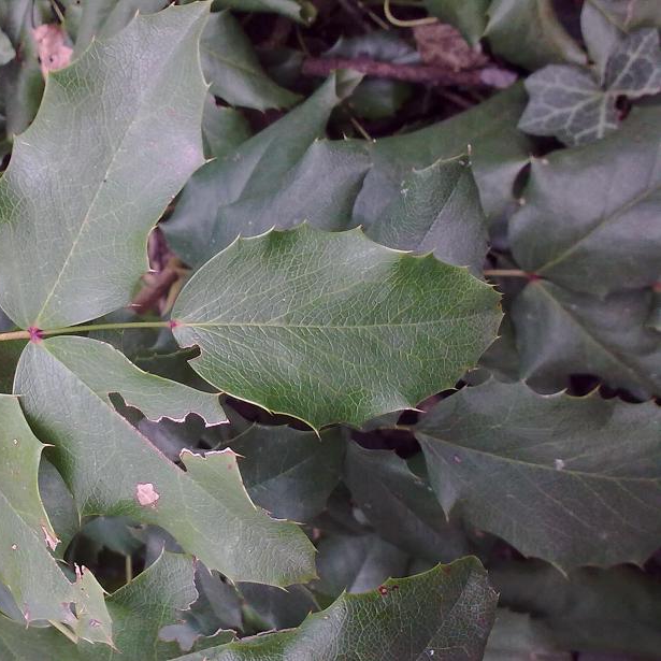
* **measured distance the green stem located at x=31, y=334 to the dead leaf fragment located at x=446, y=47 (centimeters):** 13
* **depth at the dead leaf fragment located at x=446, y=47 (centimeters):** 25
